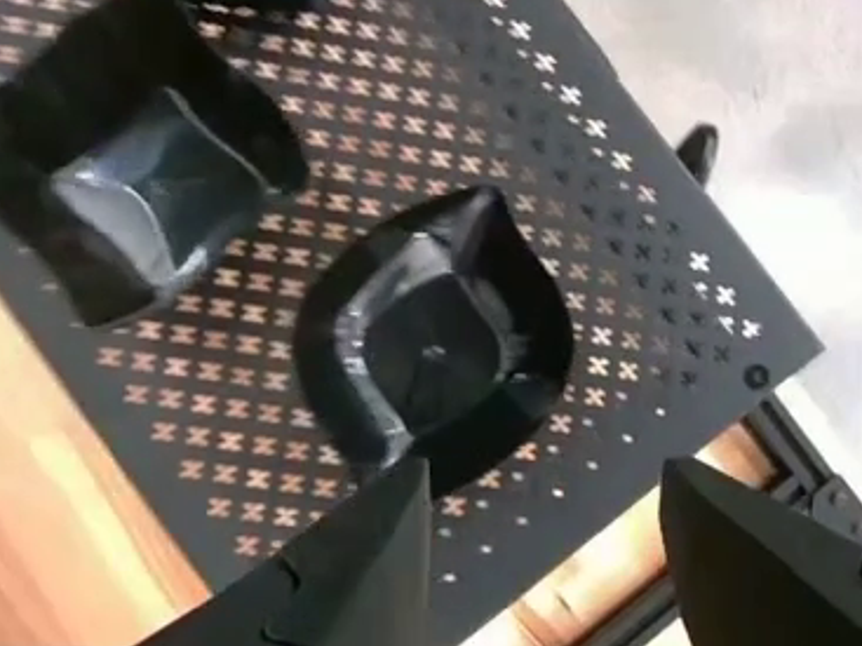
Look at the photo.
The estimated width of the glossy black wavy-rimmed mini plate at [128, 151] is 8.8 cm.
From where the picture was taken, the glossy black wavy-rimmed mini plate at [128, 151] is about 26.4 cm away.
